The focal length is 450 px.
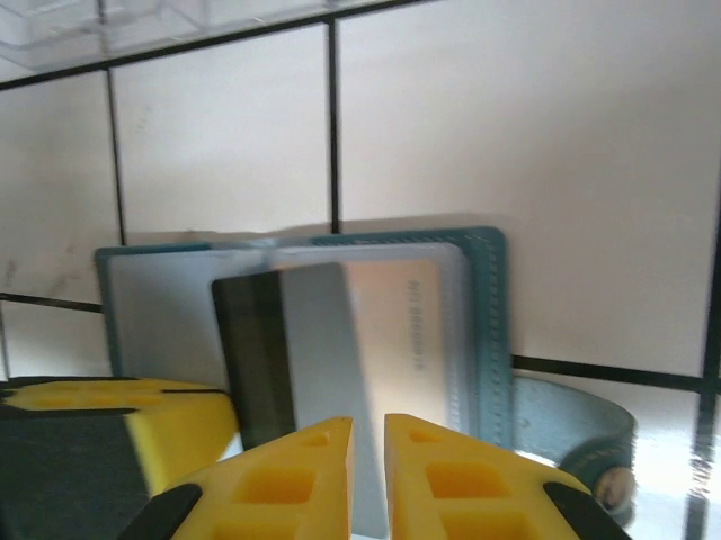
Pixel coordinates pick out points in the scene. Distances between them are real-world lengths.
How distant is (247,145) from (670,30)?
12.0 cm

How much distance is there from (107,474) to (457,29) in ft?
0.491

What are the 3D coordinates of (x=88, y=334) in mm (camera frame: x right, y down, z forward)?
(-124, 27, 201)

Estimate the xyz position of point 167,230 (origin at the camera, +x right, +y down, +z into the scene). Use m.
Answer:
(-0.074, -0.017, 0.171)

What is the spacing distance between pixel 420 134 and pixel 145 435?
11.2cm

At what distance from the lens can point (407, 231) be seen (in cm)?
12.9

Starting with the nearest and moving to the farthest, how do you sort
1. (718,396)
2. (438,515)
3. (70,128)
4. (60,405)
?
(438,515), (718,396), (60,405), (70,128)

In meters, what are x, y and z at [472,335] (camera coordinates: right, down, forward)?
(0.030, 0.016, 0.120)

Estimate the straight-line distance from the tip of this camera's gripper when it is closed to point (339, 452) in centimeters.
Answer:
2.2

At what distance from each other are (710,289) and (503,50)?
0.076m

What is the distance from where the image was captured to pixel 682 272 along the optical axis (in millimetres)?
104

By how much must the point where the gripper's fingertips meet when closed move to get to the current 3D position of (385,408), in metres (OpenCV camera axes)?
(0.005, 0.005, 0.037)

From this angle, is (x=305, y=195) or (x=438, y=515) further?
(x=305, y=195)

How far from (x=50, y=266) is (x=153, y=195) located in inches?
3.07

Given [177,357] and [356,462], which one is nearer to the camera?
[356,462]

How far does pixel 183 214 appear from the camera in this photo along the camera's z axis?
16.7cm

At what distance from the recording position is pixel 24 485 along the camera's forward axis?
0.355 feet

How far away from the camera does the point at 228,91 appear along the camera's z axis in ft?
0.495

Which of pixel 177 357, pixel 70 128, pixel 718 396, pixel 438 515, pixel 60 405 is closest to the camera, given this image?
pixel 438 515

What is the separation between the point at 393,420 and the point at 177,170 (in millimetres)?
128

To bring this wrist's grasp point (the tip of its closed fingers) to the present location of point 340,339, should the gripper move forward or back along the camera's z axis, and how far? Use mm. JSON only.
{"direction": "forward", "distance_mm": 39}

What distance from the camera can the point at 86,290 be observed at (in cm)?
19.7

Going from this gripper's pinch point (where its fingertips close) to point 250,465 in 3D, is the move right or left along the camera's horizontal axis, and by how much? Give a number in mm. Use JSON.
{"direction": "left", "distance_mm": 19}

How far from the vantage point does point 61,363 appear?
213mm

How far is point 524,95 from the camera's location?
0.113 meters

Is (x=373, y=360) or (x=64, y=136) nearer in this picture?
(x=373, y=360)

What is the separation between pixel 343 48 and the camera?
0.132 m
